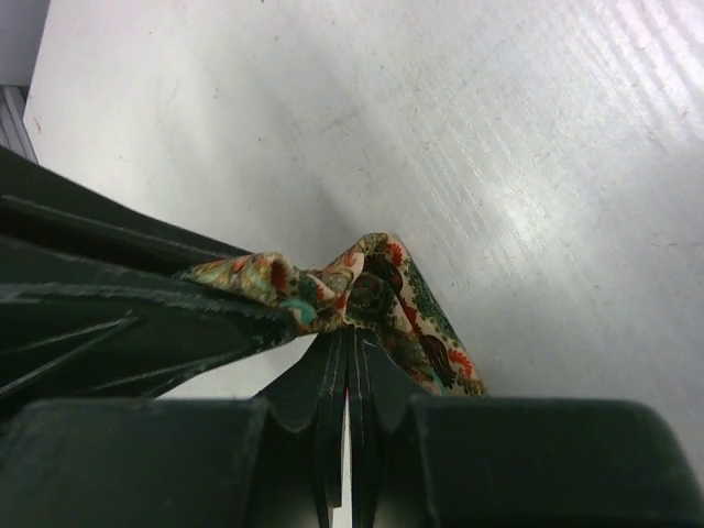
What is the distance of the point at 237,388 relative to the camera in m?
0.229

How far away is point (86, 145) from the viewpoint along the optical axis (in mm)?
307

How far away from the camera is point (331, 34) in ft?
0.515

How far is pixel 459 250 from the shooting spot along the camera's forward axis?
0.453ft

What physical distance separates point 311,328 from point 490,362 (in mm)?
61

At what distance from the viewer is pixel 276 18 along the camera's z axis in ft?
0.567

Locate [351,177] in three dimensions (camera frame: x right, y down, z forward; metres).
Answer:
(0.001, -0.031, 0.161)

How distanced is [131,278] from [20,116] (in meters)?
0.418

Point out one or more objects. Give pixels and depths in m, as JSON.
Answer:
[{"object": "fabric", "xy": [380, 292], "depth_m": 0.148}]

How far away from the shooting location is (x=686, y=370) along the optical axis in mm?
105

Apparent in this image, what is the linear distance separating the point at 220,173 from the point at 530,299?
0.505 ft

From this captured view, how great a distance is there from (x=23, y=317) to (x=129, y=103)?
0.701 feet

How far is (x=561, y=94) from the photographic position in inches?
4.44

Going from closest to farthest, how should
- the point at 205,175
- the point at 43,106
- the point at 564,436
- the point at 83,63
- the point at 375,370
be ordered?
the point at 564,436 < the point at 375,370 < the point at 205,175 < the point at 83,63 < the point at 43,106

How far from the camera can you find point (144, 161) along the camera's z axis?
25.7 cm

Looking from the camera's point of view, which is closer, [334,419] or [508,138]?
[334,419]

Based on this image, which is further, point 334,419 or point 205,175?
point 205,175

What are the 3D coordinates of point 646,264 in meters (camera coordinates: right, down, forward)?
(0.074, 0.001, 0.107)
